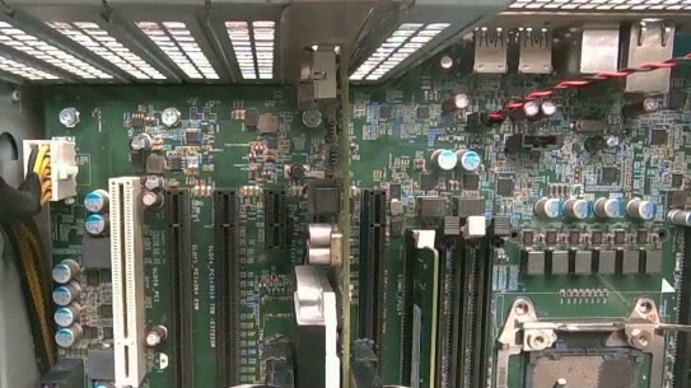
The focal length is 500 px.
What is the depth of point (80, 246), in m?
0.211
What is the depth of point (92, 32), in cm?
12.1
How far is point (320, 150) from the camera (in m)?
0.211
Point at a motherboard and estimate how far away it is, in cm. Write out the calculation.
Position in the image: (518, 255)
Opposite edges: (52, 222), (684, 269)
Size in the image = √((684 - 52)² + (269 - 222)²) = 634 px
Real size ≈ 27.6 cm
Distance = focal length · real size / size in the image = 500 · 27.6 / 634 = 21.8 cm
